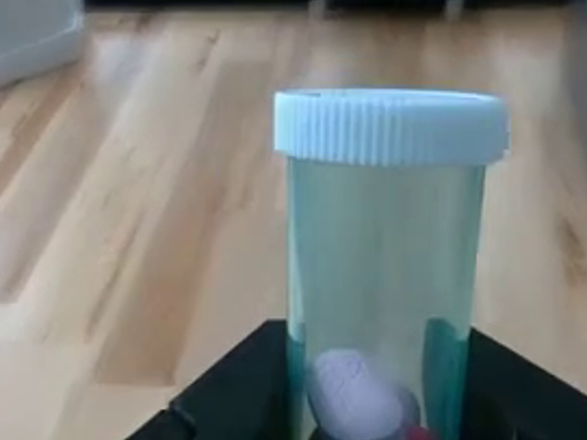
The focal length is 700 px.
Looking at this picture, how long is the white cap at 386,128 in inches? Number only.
1.0
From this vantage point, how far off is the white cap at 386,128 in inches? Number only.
3.0
